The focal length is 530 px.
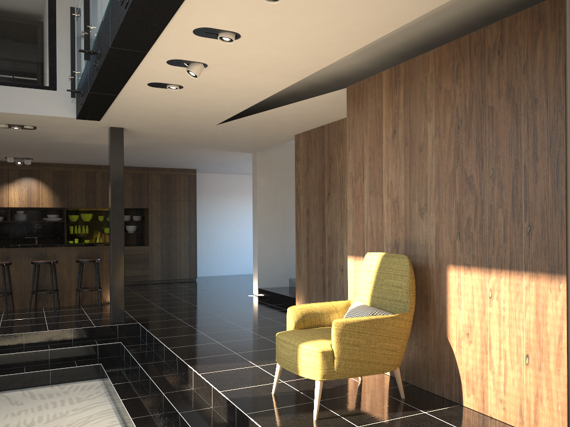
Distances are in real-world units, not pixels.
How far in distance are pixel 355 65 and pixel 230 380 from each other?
3.41 metres

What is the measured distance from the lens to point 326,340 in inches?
148

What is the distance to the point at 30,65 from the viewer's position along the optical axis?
88.3 feet

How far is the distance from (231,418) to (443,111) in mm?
2822

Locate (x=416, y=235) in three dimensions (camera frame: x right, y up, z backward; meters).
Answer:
(1.07, -0.18, -4.29)

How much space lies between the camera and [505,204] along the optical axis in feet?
11.5

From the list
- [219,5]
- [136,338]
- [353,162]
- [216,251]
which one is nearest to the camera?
[219,5]

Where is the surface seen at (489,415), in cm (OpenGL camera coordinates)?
(141, -139, -360)

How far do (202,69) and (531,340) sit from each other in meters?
3.26

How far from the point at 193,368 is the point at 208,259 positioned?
903 cm

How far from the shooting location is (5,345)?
6547 mm

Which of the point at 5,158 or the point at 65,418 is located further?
the point at 5,158

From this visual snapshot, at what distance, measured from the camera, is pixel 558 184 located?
3139 mm

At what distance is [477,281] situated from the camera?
3.70 m

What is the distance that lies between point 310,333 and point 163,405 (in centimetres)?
174

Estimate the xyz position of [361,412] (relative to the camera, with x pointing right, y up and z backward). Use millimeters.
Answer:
(539, -1410, -3700)

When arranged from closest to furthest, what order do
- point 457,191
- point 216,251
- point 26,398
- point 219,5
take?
point 219,5, point 457,191, point 26,398, point 216,251

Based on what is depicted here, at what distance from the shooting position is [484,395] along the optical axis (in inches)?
143

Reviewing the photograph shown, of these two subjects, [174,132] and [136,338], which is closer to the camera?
[136,338]

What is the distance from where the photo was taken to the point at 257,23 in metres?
3.60

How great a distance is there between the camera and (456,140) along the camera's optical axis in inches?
154

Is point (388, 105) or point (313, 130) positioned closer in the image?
point (388, 105)

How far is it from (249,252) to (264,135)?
6.73 metres
